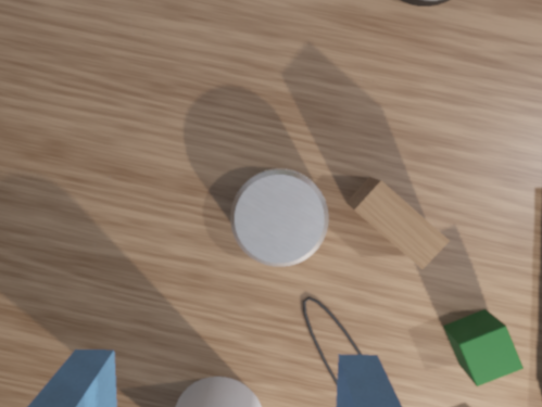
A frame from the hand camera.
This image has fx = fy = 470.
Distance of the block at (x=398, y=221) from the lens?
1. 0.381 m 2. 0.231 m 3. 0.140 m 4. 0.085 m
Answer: 1
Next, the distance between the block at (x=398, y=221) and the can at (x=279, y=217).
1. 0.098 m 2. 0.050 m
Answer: 1
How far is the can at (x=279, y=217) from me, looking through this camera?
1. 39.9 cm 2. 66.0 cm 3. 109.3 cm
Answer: 1
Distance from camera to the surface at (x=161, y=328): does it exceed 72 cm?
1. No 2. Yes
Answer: 1
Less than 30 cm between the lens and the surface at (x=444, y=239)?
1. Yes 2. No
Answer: 2
